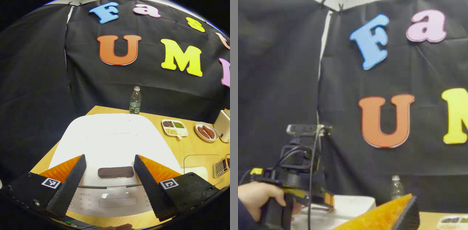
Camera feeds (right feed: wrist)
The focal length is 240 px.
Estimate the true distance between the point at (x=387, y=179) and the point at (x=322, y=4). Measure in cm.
127.9 cm
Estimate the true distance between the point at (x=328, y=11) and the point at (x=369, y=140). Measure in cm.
100.4 cm
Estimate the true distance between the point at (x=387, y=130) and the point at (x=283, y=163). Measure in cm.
83.1 cm
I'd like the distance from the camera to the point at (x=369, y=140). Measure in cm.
124.8 cm
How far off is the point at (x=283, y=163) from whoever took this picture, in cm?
44.4 cm
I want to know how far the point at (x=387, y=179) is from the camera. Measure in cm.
116.1 cm
